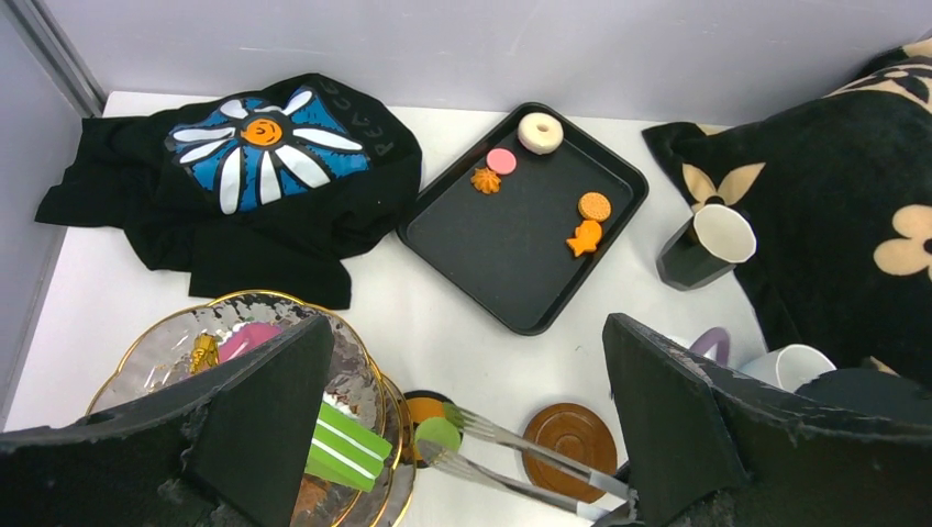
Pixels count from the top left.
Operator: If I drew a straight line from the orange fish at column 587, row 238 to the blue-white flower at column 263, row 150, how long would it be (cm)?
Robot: 42.6 centimetres
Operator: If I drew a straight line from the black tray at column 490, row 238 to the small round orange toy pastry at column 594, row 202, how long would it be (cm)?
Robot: 16.9 centimetres
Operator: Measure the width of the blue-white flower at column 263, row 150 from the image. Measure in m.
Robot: 0.177 metres
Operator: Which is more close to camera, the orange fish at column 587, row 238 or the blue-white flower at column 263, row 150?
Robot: the blue-white flower
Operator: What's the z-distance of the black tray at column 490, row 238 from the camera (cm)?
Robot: 64.4 centimetres
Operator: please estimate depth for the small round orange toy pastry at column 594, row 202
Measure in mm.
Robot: 693 millimetres
